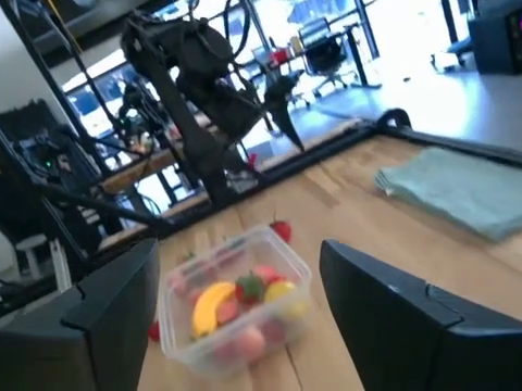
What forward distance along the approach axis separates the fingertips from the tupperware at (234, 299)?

Looks like 0.283 metres.

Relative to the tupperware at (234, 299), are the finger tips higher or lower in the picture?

In the picture, the finger tips appear higher than the tupperware at (234, 299).

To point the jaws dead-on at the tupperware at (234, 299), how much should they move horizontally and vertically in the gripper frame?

You'd move 0.011 metres to the right and 0.227 metres down.

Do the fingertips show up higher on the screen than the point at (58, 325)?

Yes.

